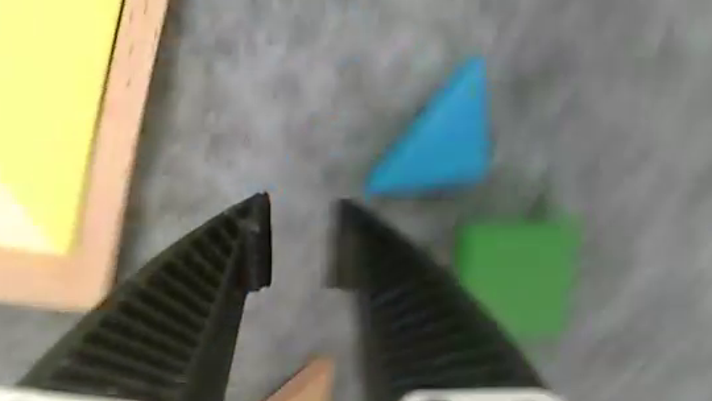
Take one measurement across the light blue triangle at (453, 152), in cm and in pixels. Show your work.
Actual size ≈ 2.5 cm
Opposite edges: (414, 119), (482, 177)
Size in pixels = √((482 − 414)² + (177 − 119)²) = 89 px
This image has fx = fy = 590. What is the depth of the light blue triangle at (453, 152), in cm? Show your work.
Distance from the camera = focal length × actual size / size in pixels = 590 × 2.5 / 89 = 16.6 cm
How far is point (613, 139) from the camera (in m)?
0.179
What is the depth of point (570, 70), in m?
0.172
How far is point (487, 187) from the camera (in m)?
0.174
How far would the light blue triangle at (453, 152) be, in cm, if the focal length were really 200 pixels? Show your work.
Distance from the camera = focal length × actual size / size in pixels = 200 × 2.5 / 89 = 5.6 cm
